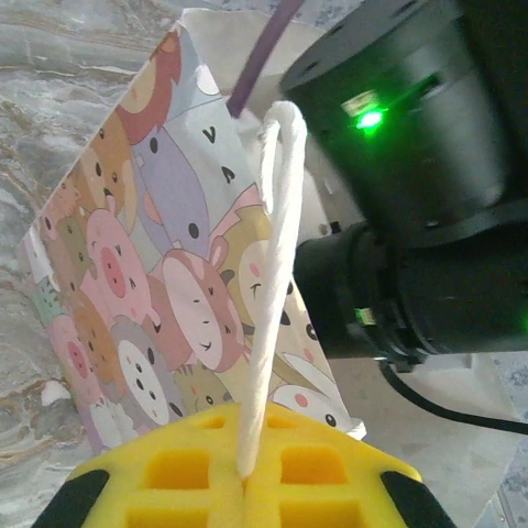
[INFO] fingertips → the cartoon-animal gift bag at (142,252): 10.4 centimeters
